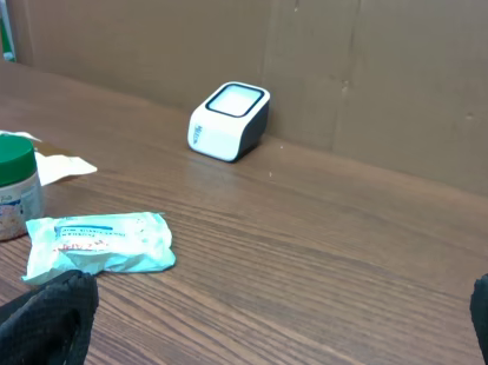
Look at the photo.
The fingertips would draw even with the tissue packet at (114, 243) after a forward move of 20 cm.
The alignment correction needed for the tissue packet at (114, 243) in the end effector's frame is 16 cm left and 15 cm down.
